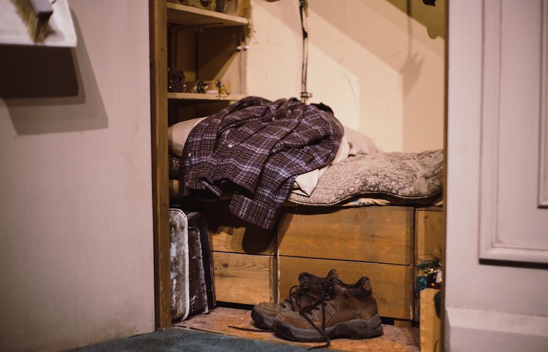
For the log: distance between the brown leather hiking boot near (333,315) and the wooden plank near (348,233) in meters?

~0.27 metres

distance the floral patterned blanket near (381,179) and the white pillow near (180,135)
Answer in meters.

~0.63 metres

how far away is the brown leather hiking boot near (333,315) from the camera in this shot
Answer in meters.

~2.06 metres

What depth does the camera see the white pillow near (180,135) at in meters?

~2.33 metres

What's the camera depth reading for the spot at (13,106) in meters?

~1.89 metres

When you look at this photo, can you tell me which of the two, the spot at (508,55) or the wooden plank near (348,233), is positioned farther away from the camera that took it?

the wooden plank near (348,233)

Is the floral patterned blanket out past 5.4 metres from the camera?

no

